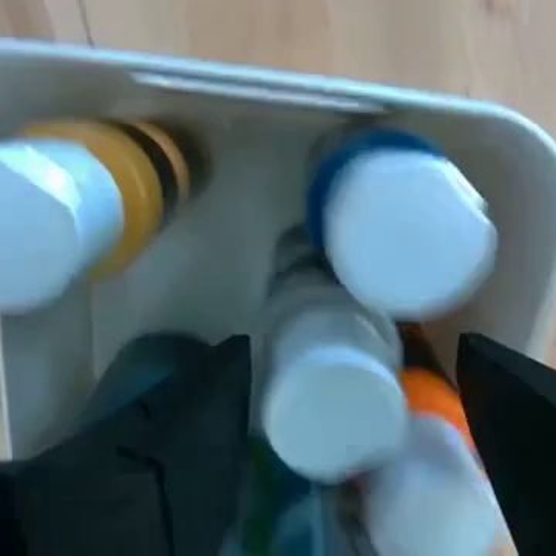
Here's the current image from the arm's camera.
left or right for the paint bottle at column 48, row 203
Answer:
left
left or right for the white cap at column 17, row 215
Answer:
left
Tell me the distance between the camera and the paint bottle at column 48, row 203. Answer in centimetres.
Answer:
8.1
